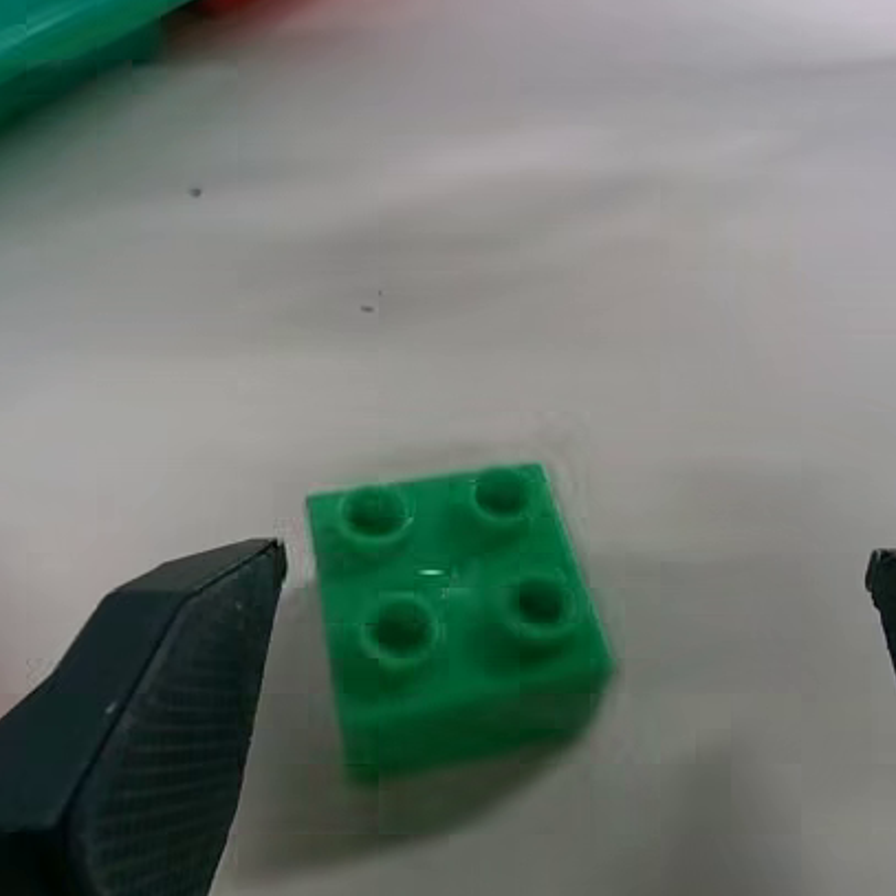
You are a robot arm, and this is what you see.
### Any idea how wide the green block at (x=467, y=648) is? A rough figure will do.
Measured across, the green block at (x=467, y=648) comes to 3 centimeters.

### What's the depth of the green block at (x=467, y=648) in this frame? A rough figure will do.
Judging by eye, the green block at (x=467, y=648) is 10 centimeters from the camera.

